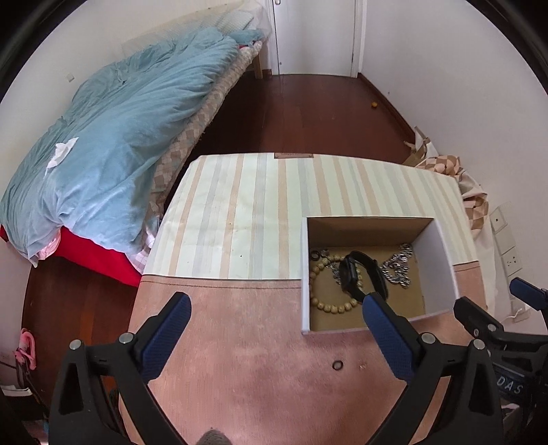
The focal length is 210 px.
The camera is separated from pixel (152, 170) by 36.8 centimeters.
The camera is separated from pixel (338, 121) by 122.5 centimeters.
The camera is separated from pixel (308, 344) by 22.1 centimeters.
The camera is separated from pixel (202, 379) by 20.2 centimeters.
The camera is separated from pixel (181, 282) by 27.0 centimeters.
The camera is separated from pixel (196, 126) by 51.8 centimeters.
